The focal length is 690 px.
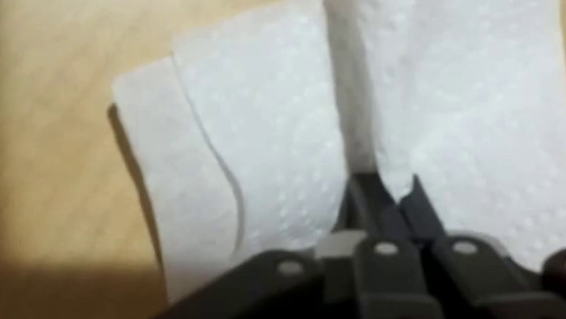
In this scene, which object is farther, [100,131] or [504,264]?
[100,131]

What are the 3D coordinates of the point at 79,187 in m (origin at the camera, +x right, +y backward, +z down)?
(-0.047, -0.158, 0.007)

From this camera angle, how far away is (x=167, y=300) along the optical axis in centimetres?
16.5

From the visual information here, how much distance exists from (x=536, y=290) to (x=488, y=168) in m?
0.06

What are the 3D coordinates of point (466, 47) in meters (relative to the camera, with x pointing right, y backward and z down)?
(0.043, -0.166, -0.027)

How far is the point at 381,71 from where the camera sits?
159 millimetres

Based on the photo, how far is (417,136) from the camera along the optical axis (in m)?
0.17

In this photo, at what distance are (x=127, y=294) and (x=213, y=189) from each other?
0.03 metres

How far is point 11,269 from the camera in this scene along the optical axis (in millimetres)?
156

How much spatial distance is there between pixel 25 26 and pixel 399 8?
8.4 centimetres

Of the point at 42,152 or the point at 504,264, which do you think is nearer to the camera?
the point at 504,264

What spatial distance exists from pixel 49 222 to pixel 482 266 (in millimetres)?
94

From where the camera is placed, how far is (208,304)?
0.11 m

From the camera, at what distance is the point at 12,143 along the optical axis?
0.15 m

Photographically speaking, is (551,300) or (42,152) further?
(42,152)

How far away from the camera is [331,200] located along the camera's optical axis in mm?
168

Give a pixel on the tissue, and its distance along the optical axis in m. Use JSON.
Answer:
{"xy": [460, 99], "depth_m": 0.167}

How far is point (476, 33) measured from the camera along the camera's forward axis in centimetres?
16.6
